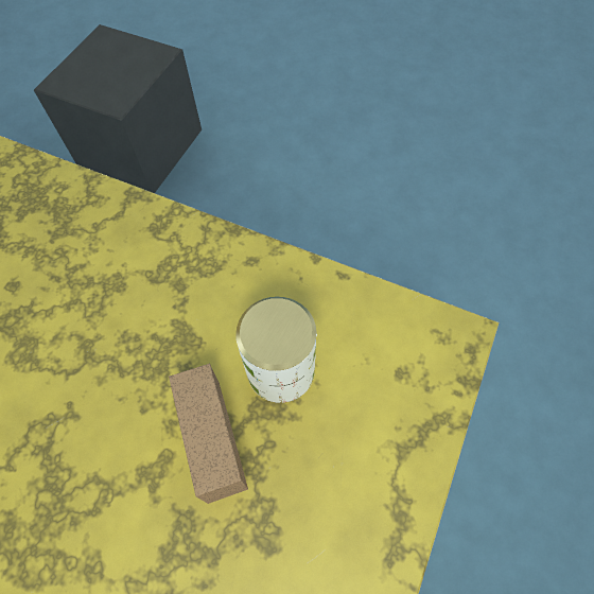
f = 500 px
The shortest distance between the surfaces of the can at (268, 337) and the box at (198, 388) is 3 cm.
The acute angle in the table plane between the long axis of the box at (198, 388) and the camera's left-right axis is 71 deg.
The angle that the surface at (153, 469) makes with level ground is 0 deg.
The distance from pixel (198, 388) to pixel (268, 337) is 9 cm.
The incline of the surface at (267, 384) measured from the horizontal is 90 deg.
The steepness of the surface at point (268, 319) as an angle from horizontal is 0 deg.
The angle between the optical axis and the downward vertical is 28 deg.
